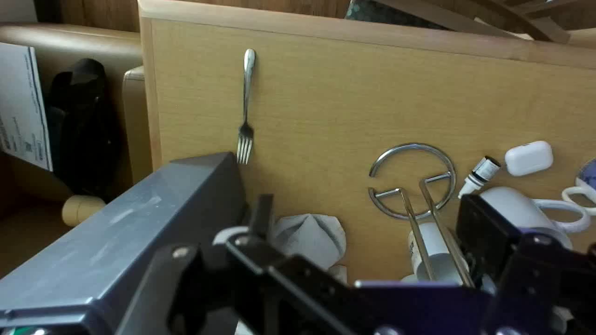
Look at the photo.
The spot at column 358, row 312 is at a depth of 7.7 cm.
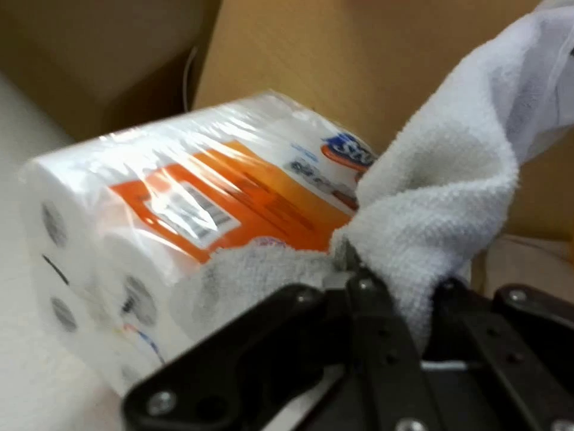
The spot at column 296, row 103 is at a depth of 53.2 cm.
